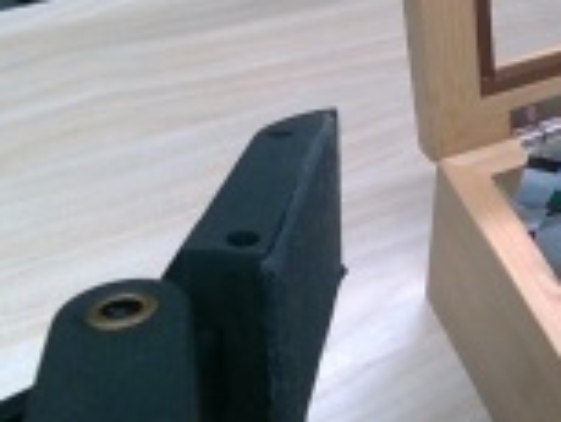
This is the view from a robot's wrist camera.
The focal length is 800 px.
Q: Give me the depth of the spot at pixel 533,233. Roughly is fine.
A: 22 centimeters
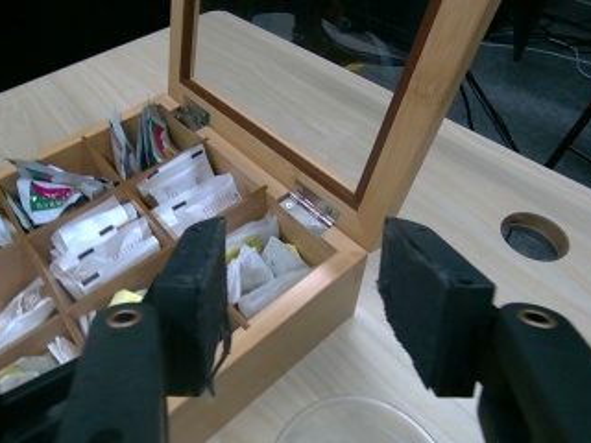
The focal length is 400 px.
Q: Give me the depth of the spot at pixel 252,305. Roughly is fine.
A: 22 centimeters
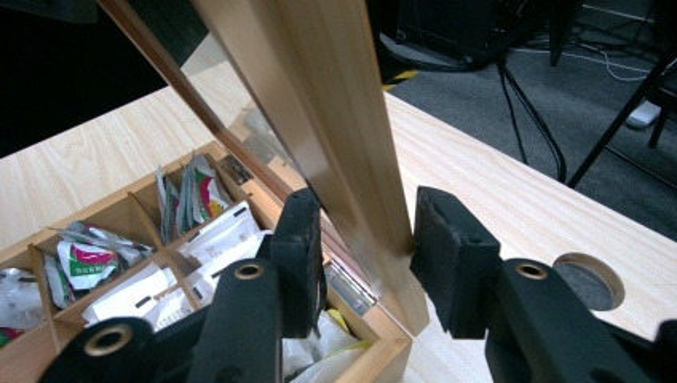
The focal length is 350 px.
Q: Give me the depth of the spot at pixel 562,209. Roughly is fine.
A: 32 centimeters
